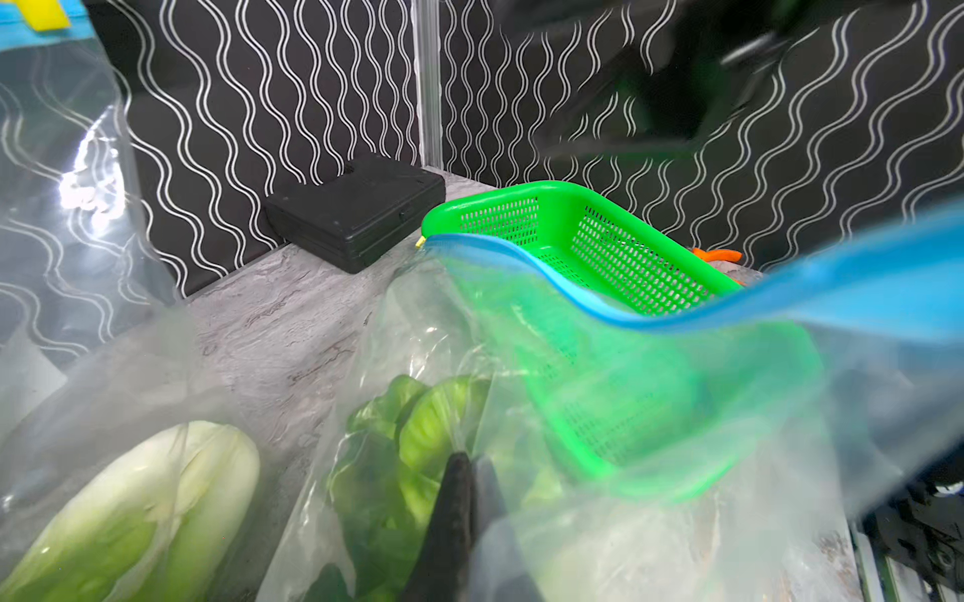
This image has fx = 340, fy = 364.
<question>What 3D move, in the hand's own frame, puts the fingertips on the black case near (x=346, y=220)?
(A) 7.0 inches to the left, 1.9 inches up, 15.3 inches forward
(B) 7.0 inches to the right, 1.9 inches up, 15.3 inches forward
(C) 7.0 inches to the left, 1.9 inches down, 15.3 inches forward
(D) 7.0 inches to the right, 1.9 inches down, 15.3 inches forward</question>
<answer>(C) 7.0 inches to the left, 1.9 inches down, 15.3 inches forward</answer>
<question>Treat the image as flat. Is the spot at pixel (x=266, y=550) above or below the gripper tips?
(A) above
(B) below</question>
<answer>(B) below</answer>
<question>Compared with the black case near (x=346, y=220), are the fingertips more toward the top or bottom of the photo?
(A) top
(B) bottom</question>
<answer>(B) bottom</answer>
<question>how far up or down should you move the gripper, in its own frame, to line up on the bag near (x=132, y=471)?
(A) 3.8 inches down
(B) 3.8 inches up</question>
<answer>(A) 3.8 inches down</answer>
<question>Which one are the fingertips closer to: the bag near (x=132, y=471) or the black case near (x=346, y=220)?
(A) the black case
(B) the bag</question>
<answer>(B) the bag</answer>
